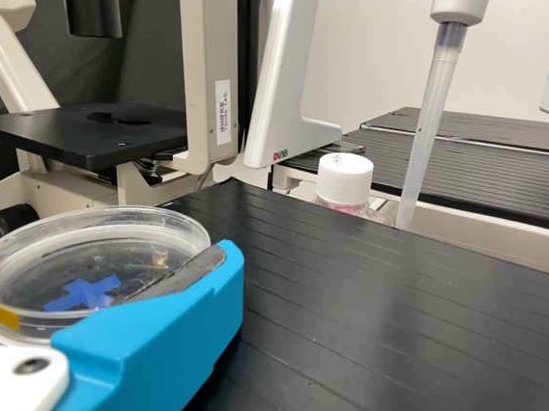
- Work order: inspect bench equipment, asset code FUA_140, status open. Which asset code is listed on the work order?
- FUA_140
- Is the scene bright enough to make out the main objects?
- Yes, it is well lit
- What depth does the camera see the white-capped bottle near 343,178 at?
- Estimated at 28.3 cm.
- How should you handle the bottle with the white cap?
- Grip it gently around the body and keep it upright so nothing spills.
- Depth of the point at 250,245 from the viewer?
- The camera is 23.0 cm from the point at 250,245.
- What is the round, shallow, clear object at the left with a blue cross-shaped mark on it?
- A petri dish
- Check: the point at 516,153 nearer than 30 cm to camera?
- no
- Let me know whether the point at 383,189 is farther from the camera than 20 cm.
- yes
